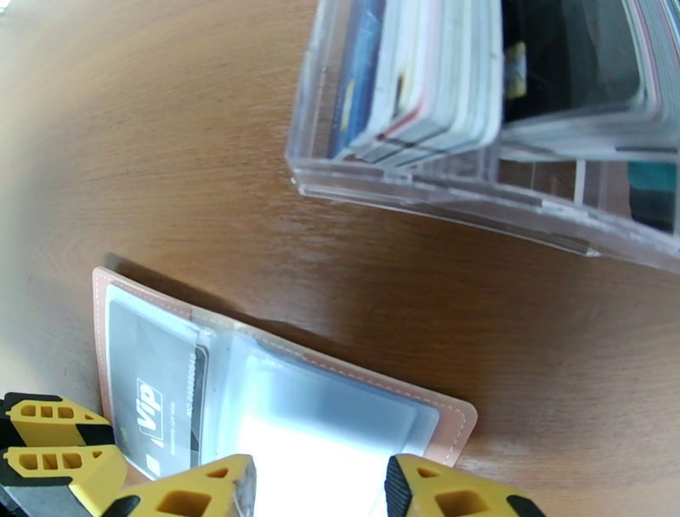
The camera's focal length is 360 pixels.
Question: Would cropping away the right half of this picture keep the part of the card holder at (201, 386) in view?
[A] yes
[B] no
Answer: A

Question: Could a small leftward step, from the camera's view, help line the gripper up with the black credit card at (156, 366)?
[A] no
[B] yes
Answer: B

